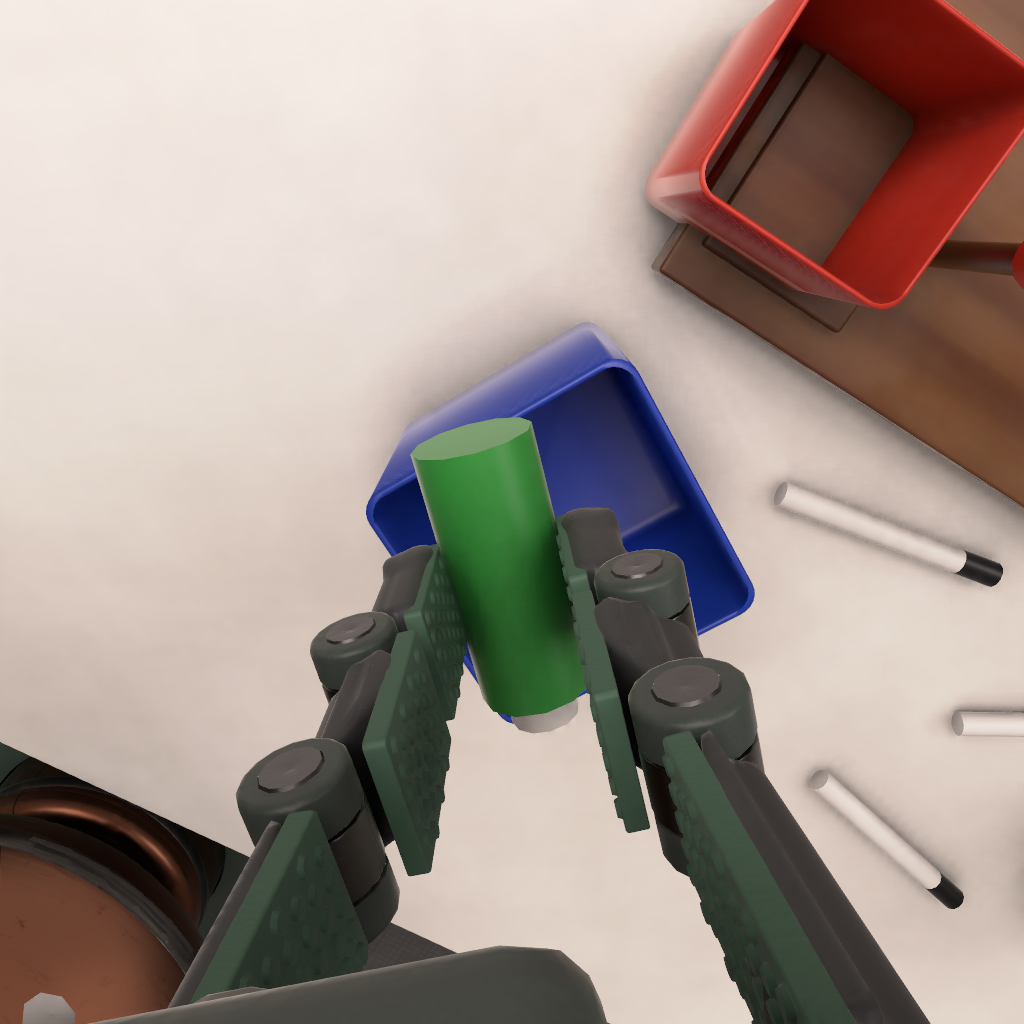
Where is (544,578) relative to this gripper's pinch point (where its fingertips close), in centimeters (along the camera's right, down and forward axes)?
(0.7, -0.8, 0.6)

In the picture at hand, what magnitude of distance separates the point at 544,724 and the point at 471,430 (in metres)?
0.07

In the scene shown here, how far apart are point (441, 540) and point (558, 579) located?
2.6 centimetres

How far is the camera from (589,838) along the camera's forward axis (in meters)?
0.54

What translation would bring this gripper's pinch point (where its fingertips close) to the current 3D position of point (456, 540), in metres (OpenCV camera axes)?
(-0.011, -0.016, 0.003)

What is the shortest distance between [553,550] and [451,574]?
22 mm

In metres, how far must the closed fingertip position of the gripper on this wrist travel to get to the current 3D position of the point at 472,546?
0.02

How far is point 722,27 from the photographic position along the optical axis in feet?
1.30

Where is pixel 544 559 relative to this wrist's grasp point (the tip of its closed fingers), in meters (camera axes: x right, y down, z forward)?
(0.007, -0.012, 0.006)

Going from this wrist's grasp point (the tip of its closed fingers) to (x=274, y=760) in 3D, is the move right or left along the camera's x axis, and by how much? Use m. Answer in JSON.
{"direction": "left", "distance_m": 0.032}

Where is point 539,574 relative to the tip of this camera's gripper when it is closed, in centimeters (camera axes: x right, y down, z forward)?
(0.6, -0.9, 0.5)

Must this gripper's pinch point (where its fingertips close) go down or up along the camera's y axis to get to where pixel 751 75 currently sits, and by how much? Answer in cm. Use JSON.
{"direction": "up", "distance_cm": 17.2}

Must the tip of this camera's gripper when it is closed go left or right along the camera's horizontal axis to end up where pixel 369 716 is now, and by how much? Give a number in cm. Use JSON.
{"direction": "left", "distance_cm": 2.1}

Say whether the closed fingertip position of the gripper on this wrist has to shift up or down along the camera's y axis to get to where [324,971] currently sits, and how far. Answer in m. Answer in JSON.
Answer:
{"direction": "down", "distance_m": 0.033}

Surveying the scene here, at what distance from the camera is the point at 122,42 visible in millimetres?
399

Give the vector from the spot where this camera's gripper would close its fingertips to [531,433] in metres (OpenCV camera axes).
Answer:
(0.004, -0.038, 0.004)

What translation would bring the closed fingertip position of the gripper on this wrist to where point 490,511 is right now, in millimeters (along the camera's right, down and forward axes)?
(-4, -22, -2)

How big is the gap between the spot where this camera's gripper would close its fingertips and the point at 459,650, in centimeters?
1.6

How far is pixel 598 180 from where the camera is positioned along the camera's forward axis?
0.42 metres

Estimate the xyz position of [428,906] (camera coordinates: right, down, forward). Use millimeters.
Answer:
(-55, 259, 561)
